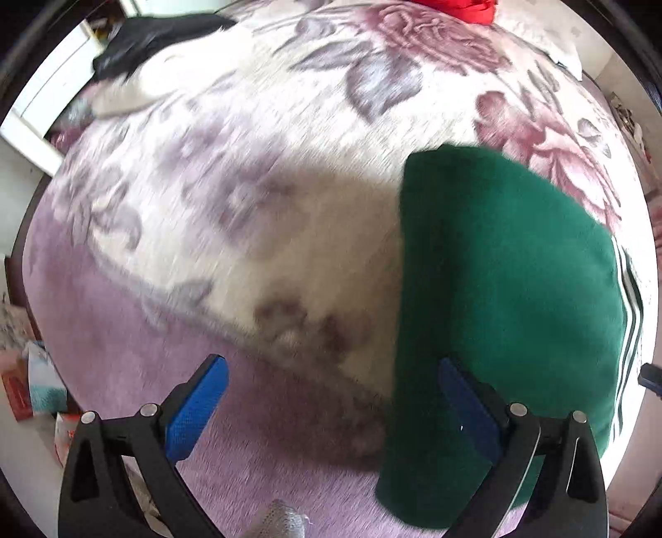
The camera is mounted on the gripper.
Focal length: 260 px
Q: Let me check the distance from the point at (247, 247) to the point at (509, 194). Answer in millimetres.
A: 216 mm
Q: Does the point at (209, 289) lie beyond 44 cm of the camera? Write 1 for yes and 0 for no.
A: 0
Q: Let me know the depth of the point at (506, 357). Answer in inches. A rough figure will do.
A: 4 in
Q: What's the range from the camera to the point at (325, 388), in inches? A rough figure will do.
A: 8 in
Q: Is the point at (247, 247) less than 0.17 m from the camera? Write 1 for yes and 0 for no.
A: 0
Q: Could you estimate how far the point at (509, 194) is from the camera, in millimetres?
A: 132 mm
